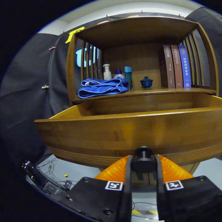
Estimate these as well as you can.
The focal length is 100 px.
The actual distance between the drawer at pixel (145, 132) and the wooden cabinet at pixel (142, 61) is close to 0.579 metres.
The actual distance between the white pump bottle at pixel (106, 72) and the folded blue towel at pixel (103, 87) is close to 0.220 metres.
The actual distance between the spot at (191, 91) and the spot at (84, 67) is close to 0.491 metres.
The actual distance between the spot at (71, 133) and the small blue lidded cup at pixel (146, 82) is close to 0.442 metres.
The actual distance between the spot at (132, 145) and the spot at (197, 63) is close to 0.494 metres.
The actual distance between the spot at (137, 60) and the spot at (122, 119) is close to 0.573 metres.
